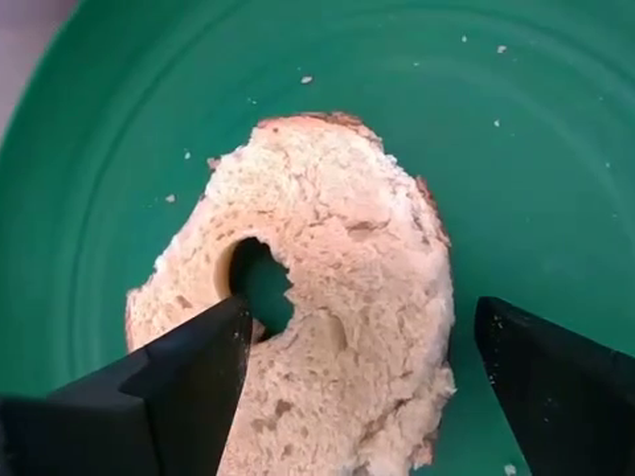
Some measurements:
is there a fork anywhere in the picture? no, there's no fork in view.
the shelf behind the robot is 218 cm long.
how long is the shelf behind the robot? 218 cm
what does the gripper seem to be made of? it looks like black plastic or rubber.
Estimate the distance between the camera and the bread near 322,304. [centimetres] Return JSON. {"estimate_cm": 9.7}
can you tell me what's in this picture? a piece of bread with a hole in it sits on a green plate with some crumbs around, and two black gripper fingers reach in from the bottom.
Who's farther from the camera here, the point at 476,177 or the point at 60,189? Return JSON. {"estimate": "point at 60,189"}
